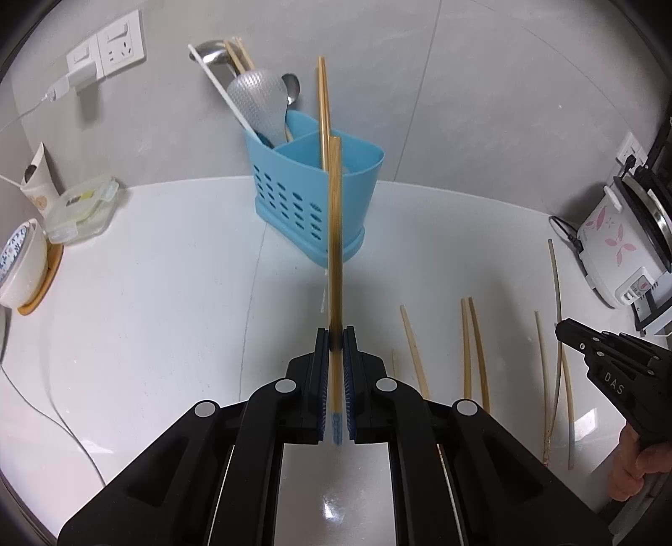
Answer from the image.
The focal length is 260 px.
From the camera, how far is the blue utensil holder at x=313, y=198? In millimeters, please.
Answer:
237 millimetres
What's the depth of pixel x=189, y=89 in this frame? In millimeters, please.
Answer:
250 millimetres
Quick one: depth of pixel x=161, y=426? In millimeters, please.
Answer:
191 millimetres
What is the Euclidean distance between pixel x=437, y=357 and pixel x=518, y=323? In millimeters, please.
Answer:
150 millimetres
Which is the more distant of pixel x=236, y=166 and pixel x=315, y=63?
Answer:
pixel x=236, y=166
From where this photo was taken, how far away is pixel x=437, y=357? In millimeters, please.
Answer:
261 millimetres
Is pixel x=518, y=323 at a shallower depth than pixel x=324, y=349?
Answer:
no
